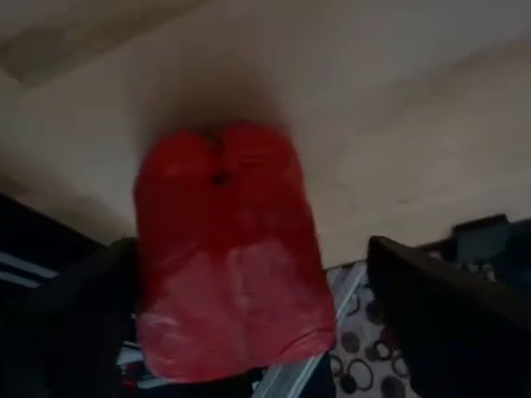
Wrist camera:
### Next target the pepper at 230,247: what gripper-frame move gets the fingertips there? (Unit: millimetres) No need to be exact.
8 left / 9 up / 13 back

